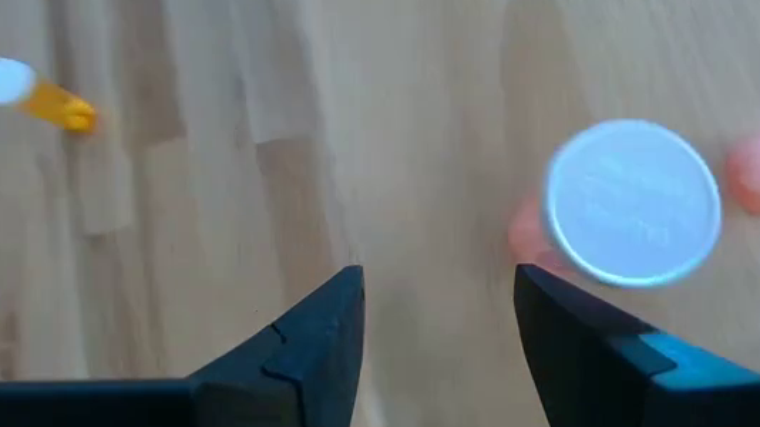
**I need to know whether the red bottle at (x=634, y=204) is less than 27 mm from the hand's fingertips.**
No.

